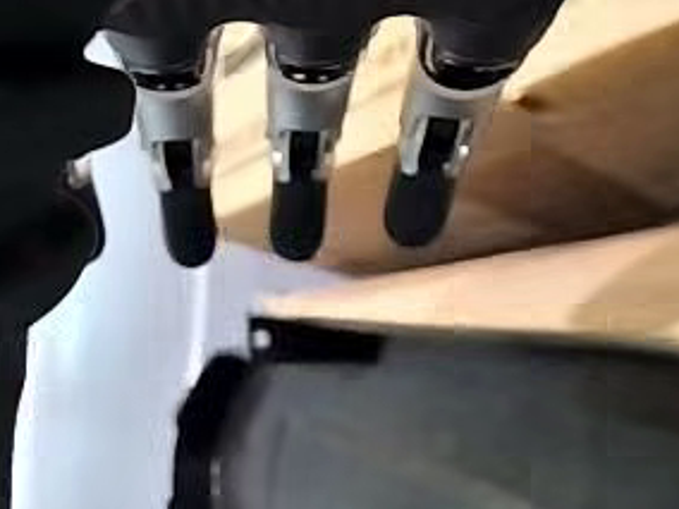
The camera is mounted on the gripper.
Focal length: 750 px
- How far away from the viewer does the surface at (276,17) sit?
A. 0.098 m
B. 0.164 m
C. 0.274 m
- A
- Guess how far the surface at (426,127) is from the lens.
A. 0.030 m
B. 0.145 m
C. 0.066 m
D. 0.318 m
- B
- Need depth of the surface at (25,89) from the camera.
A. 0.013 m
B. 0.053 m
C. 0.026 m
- B
